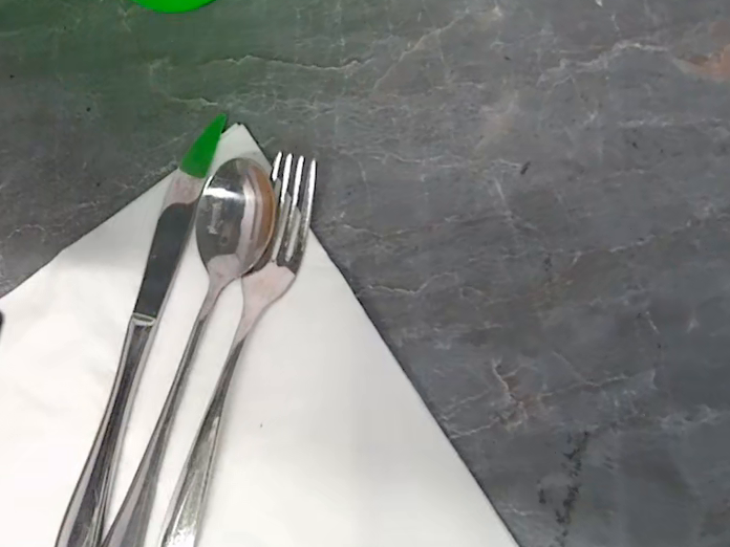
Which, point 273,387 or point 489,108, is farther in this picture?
point 489,108

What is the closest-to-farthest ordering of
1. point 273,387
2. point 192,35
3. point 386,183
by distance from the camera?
point 273,387 → point 386,183 → point 192,35

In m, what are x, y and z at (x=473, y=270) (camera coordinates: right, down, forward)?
(0.037, -0.002, 0.276)

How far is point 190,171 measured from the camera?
300 millimetres

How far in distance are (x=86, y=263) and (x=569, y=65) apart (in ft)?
0.692

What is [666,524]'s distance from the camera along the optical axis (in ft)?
0.808

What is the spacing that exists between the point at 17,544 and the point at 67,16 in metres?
0.237

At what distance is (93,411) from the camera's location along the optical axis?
10.64 inches

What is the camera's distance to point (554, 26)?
0.304m

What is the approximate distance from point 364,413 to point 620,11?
18.0cm

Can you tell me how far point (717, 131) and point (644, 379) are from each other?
0.091m

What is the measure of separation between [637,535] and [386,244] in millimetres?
121

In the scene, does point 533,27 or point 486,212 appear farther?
point 533,27

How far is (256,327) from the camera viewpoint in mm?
274

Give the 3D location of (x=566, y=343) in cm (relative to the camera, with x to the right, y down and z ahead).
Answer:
(6.6, 2.2, 26.5)

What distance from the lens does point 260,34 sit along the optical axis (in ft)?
1.047

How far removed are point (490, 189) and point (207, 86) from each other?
0.430 feet

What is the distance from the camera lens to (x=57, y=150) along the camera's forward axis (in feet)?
1.026

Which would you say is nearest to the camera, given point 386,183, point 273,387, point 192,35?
point 273,387

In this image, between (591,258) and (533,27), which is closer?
(591,258)

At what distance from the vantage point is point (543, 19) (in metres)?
0.305

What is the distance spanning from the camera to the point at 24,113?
0.322 metres

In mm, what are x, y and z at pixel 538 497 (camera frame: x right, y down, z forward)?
(53, 68, 252)
